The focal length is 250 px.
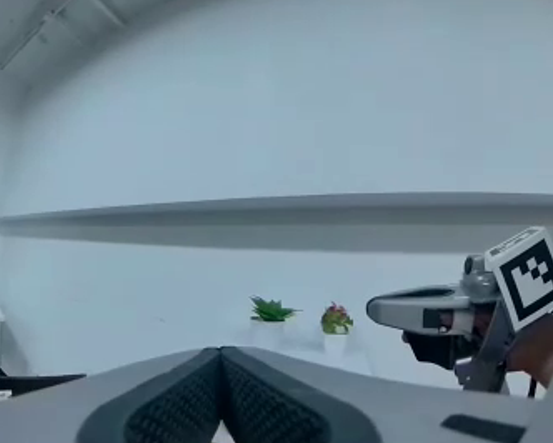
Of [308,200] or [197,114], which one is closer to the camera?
[308,200]

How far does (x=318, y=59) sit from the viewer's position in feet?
3.030

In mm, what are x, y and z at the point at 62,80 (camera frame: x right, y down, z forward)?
(-1772, -1267, 1510)

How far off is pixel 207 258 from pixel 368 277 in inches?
24.19

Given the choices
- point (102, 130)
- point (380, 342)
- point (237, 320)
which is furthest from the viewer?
point (102, 130)

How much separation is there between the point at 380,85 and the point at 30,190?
7.004 feet

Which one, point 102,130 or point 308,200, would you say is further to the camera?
point 102,130

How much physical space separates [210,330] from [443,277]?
86.5 centimetres

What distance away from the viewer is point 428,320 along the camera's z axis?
230mm

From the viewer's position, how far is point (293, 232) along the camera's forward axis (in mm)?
944

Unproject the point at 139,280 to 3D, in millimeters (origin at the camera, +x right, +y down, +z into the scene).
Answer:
(-631, 280, 1033)

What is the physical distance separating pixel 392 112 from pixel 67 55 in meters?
2.668

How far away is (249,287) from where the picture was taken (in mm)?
929

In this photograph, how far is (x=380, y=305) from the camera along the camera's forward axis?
259mm

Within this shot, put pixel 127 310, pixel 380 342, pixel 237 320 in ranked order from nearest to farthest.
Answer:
1. pixel 380 342
2. pixel 237 320
3. pixel 127 310

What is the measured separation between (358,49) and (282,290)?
97.6cm

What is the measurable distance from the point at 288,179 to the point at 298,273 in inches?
13.33

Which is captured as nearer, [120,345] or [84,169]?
[120,345]

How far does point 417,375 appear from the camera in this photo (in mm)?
743

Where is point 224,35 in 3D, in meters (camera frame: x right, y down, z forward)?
(-0.224, -0.945, 1.092)

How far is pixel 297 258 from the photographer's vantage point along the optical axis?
920 millimetres

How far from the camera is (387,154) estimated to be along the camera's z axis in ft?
2.538

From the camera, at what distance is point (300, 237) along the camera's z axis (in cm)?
93.6
